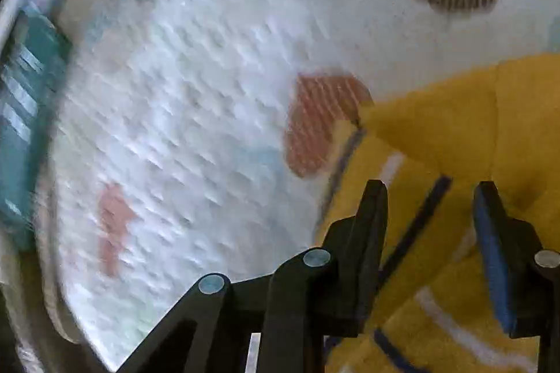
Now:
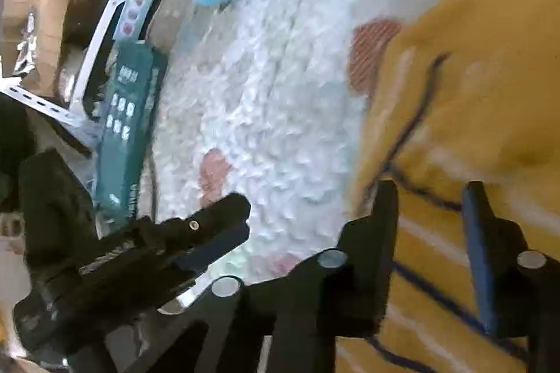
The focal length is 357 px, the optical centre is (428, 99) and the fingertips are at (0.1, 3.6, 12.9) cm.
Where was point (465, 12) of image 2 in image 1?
[466, 102]
